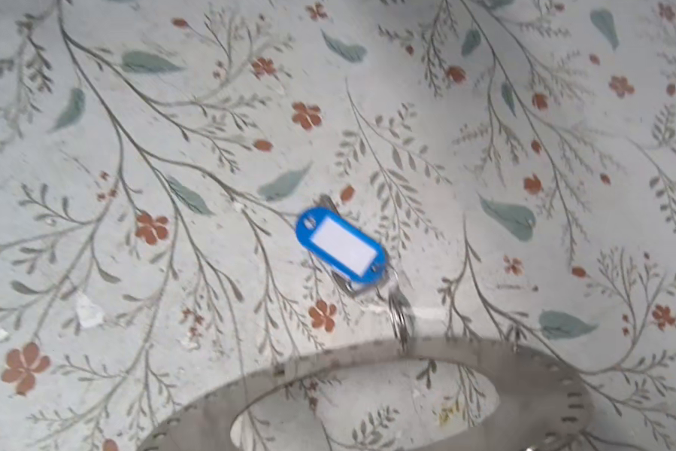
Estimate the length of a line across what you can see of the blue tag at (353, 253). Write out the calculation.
Actual span ~ 4.8 cm
Endpoints: (299, 217), (383, 274)
Span in the image = sqrt((383 - 299)**2 + (274 - 217)**2) = 102 px
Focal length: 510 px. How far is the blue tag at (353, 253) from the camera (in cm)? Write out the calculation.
Distance from the camera = focal length * actual span / span in the image = 510 * 4.8 / 102 = 24.0 cm
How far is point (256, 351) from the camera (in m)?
0.227
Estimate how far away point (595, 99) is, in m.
0.314
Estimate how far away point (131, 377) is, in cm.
21.4
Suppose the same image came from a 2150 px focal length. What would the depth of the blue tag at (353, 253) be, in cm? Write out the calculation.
Distance from the camera = focal length * actual span / span in the image = 2150 * 4.8 / 102 = 101.2 cm
